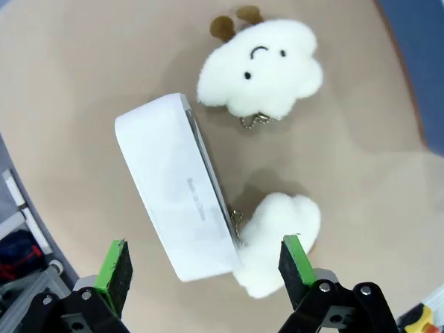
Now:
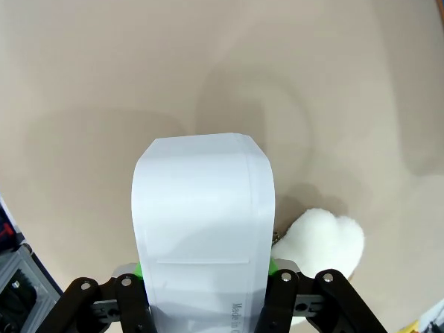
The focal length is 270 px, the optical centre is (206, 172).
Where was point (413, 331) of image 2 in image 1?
[427, 323]
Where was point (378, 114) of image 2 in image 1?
[323, 107]
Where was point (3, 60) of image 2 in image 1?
[28, 95]
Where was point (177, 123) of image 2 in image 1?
hidden
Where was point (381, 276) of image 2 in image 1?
[362, 257]
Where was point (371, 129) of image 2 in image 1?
[318, 121]
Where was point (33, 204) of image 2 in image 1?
[56, 202]
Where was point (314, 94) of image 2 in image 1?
hidden
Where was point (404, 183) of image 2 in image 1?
[365, 166]
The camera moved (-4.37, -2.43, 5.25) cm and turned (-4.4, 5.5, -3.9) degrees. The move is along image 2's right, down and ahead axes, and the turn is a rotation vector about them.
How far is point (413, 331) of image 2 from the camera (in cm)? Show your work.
Same point in image 1: (427, 323)
Lens distortion: too large to triangulate
Depth by eye ≈ 44.2 cm
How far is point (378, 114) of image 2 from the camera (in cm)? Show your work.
Same point in image 1: (323, 107)
Lens distortion: too large to triangulate
Depth by eye ≈ 17.5 cm
